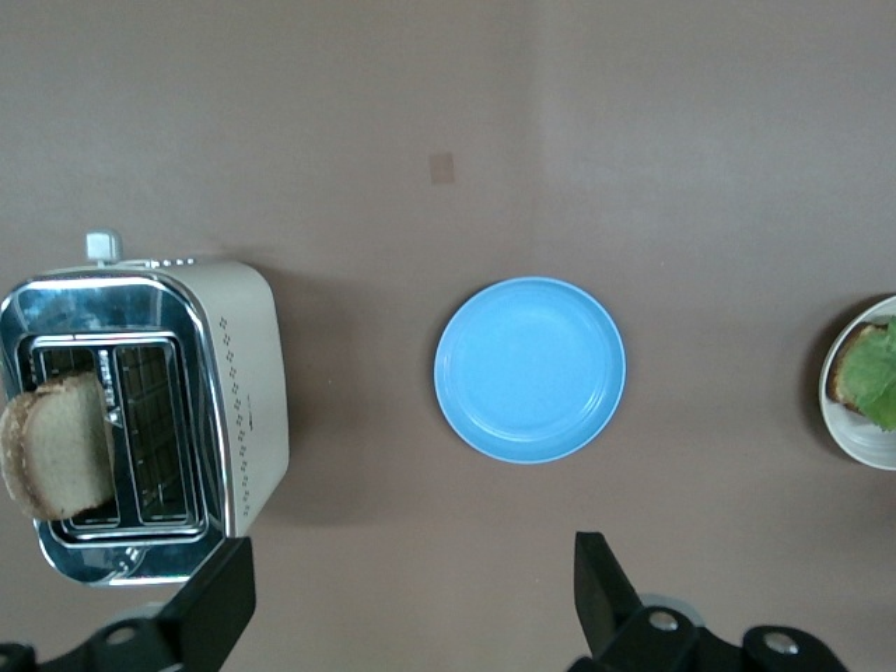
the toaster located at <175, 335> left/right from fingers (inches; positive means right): -7.4
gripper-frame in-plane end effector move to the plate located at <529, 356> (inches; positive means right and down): +3.6, -0.4
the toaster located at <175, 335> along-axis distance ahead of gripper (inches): 8.9
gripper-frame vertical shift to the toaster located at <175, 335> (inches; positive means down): -1.9
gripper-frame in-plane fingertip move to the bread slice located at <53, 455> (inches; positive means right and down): -10.5, +1.4
